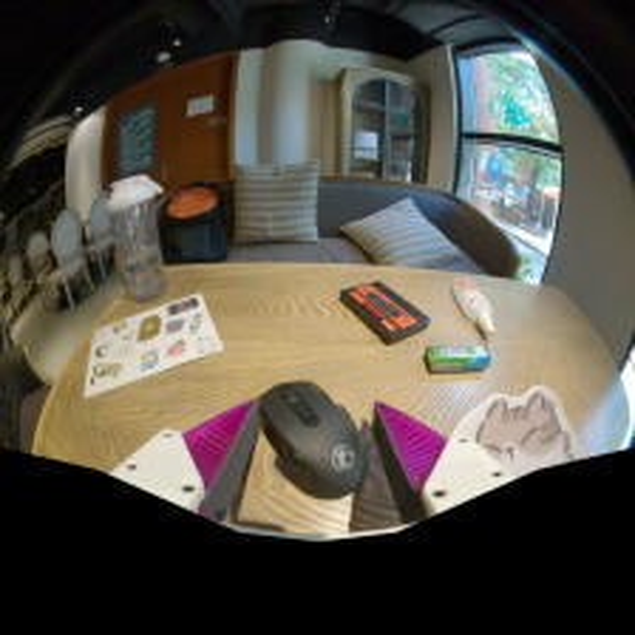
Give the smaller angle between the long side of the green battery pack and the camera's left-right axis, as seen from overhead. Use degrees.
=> 3°
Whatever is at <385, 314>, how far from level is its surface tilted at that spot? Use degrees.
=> 2°
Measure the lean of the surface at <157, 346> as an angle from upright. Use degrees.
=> 90°
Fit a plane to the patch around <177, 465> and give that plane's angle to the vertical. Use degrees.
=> 59°
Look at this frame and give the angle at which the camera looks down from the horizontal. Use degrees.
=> 37°
